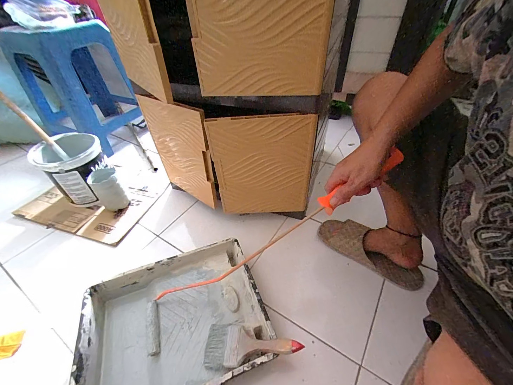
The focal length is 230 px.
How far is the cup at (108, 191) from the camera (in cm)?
74.6
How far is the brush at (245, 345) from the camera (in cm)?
43.0
